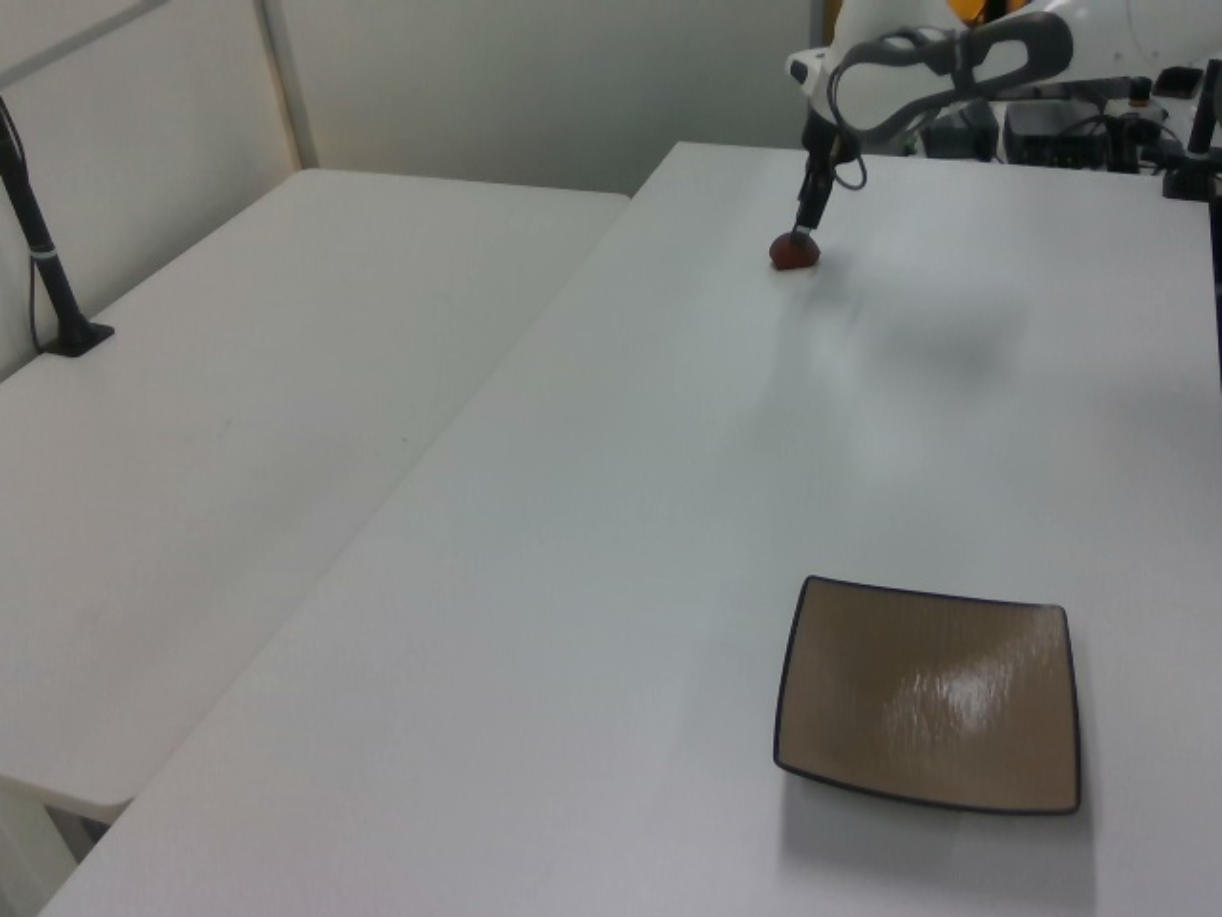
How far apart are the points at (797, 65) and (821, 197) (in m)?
0.16
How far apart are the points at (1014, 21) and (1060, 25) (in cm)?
4.1
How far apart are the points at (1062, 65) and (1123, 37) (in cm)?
5.5
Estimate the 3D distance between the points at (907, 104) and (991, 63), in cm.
9.7
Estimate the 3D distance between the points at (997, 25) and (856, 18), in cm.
21.0
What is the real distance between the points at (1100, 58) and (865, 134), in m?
0.24
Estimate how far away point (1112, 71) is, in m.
1.08
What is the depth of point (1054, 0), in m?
1.07
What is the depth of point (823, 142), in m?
1.38
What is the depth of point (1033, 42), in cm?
107.0
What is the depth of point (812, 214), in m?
1.43
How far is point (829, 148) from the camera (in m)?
1.39
